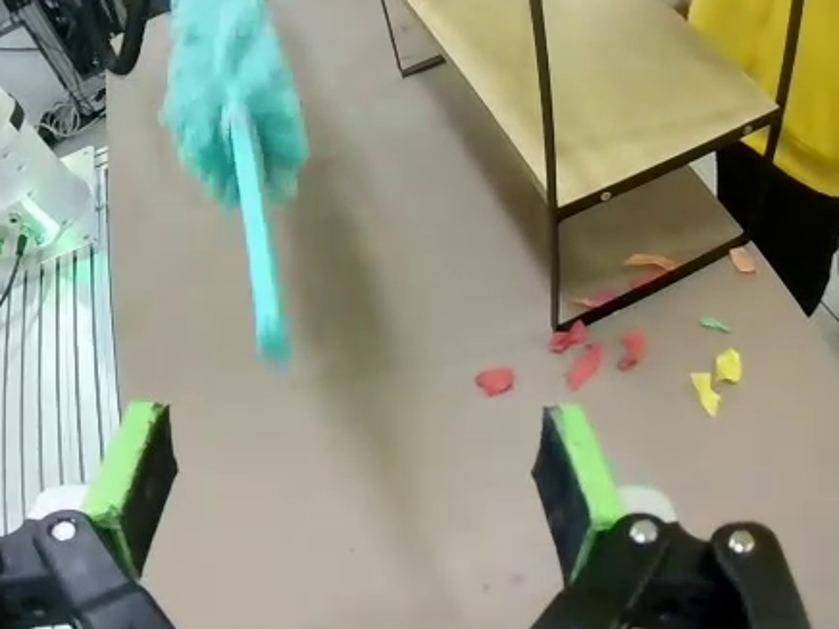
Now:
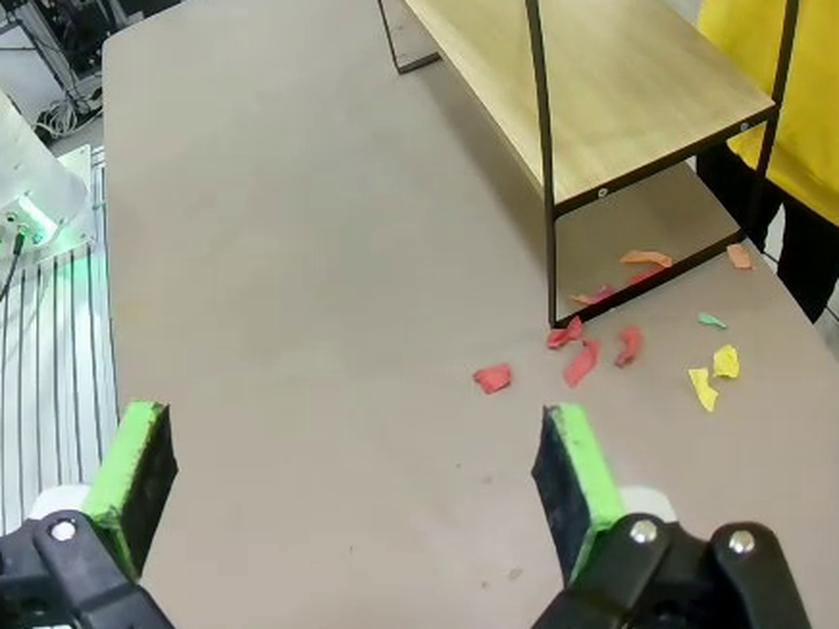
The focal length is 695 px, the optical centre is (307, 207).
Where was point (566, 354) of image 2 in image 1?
[569, 358]
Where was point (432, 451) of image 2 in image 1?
[433, 453]
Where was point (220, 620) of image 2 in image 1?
[221, 619]
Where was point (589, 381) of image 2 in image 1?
[592, 384]
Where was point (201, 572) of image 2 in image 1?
[202, 574]
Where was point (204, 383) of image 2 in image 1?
[206, 385]
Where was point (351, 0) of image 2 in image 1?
[354, 2]
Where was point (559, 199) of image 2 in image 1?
[562, 202]
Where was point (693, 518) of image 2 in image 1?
[693, 519]
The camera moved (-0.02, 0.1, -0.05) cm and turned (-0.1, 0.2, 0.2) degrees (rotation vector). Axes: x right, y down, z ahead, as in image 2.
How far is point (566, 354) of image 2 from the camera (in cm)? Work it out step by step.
In image 1: (569, 358)
Lens distortion: too large to triangulate
Depth by eye ≈ 53.2 cm
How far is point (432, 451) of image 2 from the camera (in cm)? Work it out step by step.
In image 1: (433, 453)
Lens distortion: too large to triangulate
Depth by eye ≈ 51.8 cm
